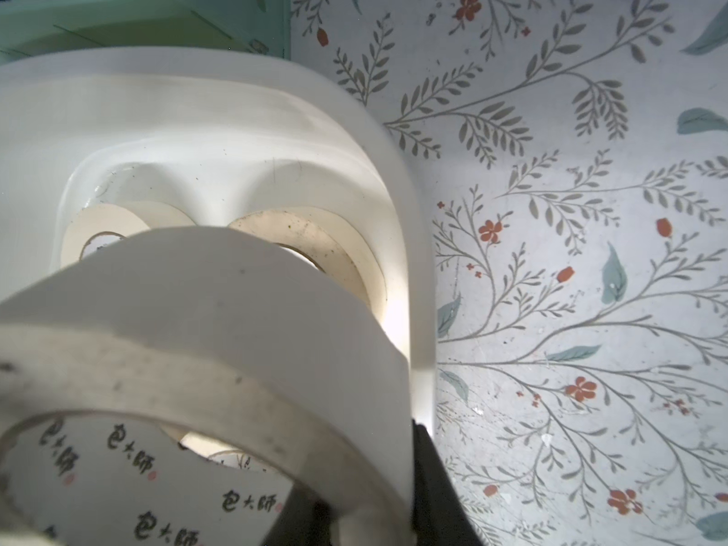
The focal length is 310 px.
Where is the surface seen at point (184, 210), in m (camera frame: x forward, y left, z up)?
(0.237, 0.135, 0.044)

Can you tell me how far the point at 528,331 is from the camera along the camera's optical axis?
0.604ft

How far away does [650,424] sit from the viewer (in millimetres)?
174

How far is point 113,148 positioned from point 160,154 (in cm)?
4.3

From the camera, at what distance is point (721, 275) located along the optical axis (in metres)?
0.15

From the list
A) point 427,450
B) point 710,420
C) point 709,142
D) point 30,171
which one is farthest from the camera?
point 30,171

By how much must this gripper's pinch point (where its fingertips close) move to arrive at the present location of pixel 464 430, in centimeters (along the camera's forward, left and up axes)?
(11.5, -6.5, -5.2)

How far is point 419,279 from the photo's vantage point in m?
0.11

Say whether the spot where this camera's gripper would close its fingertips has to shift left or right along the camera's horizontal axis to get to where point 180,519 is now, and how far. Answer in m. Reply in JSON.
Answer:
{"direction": "left", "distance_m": 0.064}

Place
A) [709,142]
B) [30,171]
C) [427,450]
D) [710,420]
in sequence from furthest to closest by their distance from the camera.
1. [30,171]
2. [710,420]
3. [709,142]
4. [427,450]

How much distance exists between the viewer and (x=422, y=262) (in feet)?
0.34

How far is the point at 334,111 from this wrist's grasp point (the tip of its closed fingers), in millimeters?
103

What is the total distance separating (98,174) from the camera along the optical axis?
0.829 ft

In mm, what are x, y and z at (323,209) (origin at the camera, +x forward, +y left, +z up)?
(206, 27, 40)

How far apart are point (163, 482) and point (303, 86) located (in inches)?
5.38

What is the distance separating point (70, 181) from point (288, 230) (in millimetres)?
226

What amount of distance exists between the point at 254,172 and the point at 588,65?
0.665 ft

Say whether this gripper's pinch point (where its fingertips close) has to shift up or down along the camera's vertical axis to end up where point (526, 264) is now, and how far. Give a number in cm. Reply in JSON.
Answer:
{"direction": "up", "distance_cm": 5.4}

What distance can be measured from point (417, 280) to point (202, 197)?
193mm

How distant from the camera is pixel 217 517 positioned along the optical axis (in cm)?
10.5

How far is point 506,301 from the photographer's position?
184 mm

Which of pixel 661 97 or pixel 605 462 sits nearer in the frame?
pixel 661 97

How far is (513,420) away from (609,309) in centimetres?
8.7

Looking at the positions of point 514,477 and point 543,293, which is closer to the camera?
point 543,293

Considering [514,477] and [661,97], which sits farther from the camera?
[514,477]

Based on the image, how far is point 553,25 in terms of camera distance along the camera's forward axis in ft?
0.49

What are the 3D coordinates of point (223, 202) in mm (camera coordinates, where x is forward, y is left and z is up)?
(226, 102, 48)
